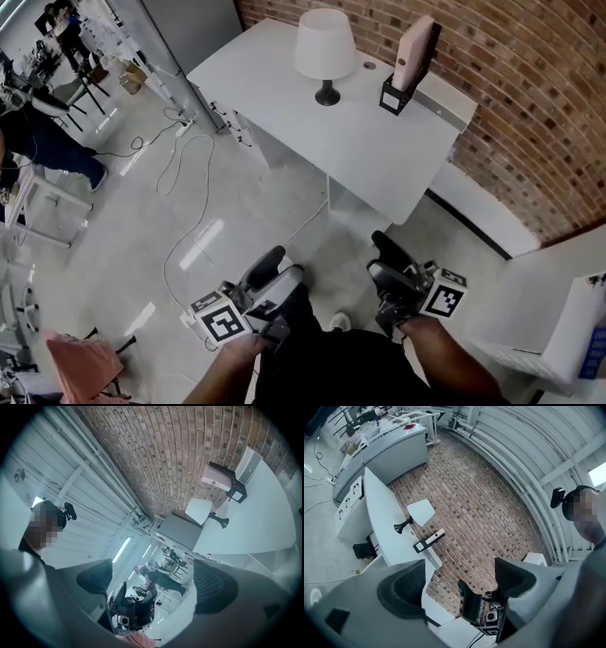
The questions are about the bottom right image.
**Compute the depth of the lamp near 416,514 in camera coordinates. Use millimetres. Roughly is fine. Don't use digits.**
five hundred fifty-eight millimetres

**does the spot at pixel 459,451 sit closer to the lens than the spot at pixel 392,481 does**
no

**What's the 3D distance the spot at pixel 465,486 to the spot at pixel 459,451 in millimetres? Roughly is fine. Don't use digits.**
nine hundred eight millimetres

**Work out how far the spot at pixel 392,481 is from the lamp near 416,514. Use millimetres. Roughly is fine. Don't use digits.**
one thousand eighty-nine millimetres

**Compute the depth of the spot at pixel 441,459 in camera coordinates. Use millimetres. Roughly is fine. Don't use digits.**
one thousand one hundred seventeen millimetres

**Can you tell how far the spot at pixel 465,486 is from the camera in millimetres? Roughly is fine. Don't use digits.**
one thousand seventy-six millimetres

